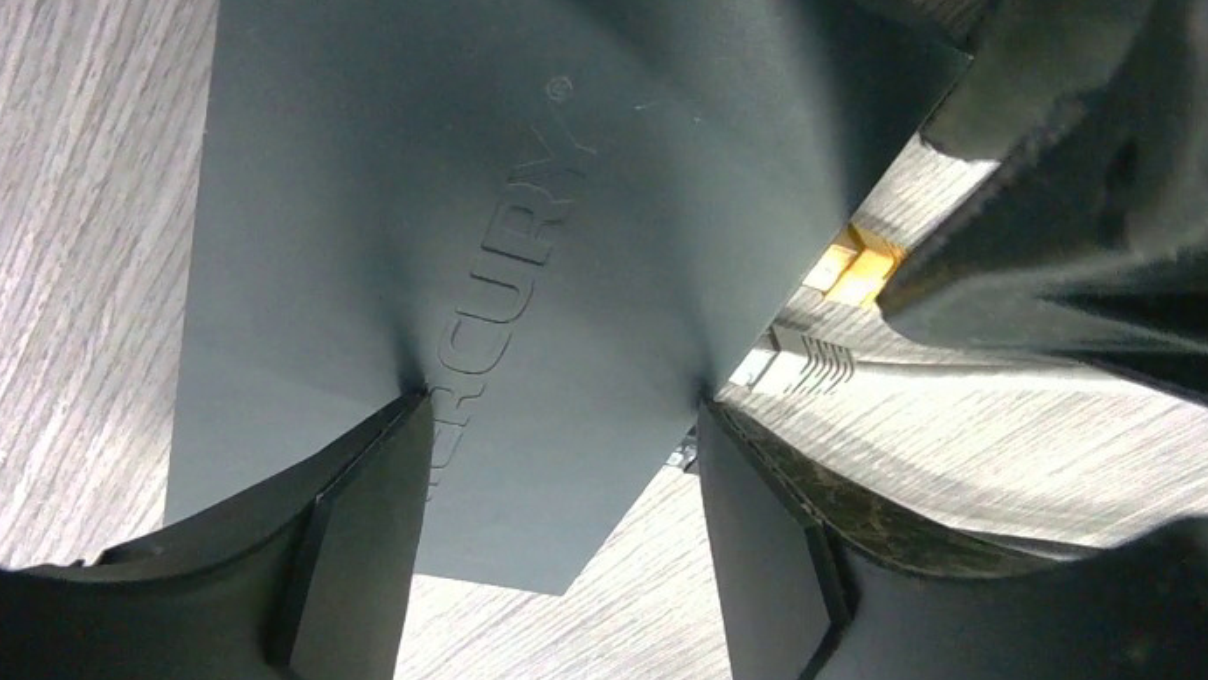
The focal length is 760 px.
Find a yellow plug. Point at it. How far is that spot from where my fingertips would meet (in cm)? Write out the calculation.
Where the fingertips would meet: at (558, 407), depth ≈ 14.9 cm
Yellow plug: at (855, 268), depth ≈ 14.3 cm
Forward = object depth − fingertip depth = 14.3 − 14.9 = -0.6 cm
Right of the fingertips ≈ 5.6 cm
Down from the fingertips ≈ -2.7 cm
Total distance = √(forward² + right² + down²) = √((-0.6)² + 5.6² + (-2.7)²) = 6.2 cm
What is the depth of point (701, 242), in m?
0.127
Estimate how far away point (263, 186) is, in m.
0.117
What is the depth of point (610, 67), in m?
0.106
